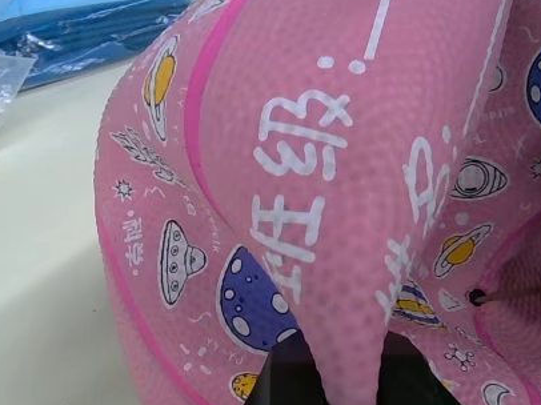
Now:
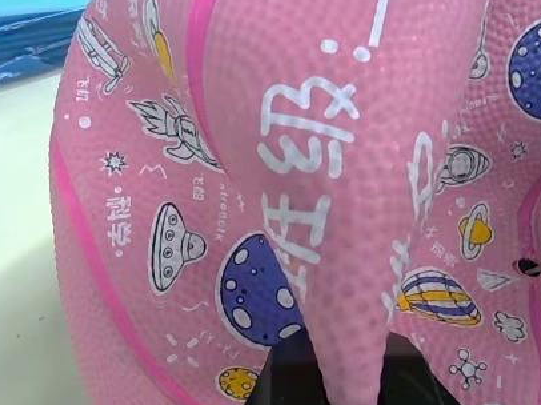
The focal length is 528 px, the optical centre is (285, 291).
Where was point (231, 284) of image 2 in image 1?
moved
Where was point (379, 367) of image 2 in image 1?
on the gripper
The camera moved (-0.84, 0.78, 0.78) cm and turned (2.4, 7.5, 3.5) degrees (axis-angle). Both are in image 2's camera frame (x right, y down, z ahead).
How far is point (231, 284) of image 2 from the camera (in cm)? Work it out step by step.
Same point in image 1: it moved, so can't triangulate
Depth ~ 11.5 cm
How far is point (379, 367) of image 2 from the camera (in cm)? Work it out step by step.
Same point in image 1: it moves with the camera, so can't triangulate
Depth ~ 6.7 cm
